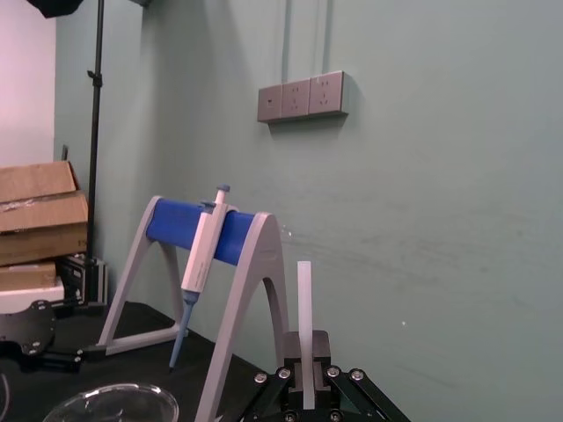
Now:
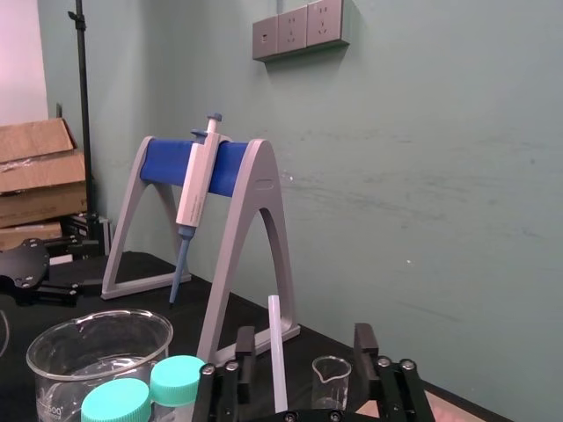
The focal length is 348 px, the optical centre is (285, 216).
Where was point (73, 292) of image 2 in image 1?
[78, 359]
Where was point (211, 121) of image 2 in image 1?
[220, 192]
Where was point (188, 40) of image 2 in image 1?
[197, 97]
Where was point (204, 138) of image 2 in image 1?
[212, 208]
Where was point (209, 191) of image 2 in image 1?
[215, 257]
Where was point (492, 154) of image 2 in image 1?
[481, 224]
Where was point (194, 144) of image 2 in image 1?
[203, 213]
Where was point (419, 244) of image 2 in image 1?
[413, 307]
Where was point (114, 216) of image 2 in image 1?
[112, 260]
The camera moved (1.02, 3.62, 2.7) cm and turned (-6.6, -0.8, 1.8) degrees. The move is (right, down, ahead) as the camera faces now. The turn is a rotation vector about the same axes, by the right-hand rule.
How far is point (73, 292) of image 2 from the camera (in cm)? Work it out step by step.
Same point in image 1: (78, 359)
Lens distortion: small
Without the rotation = (78, 359) rotated by (6.6, 0.8, -1.8) degrees = (96, 319)
Shift in y = 319 - 292 = 27 px
Pixels from centre = 319 - 216 = 103 px
Depth = (focal length * move down - pixels from centre * move ahead) / shift = (348 * 3.62 - 103 * 2.7) / 27 = (1259.76 - 278.1) / 27 = 981.66 / 27 = 36.4 cm
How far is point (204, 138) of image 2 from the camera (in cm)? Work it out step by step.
Same point in image 1: (212, 208)
Lens distortion: small
Without the rotation = (212, 208) rotated by (6.6, 0.8, -1.8) degrees = (216, 170)
Shift in y = 170 - 138 = 32 px
Pixels from centre = 170 - 216 = -46 px
Depth = (focal length * move down - pixels from centre * move ahead) / shift = (348 * 3.62 - (-46) * 2.7) / 32 = (1259.76 - (-124.2)) / 32 = 1383.96 / 32 = 43.2 cm
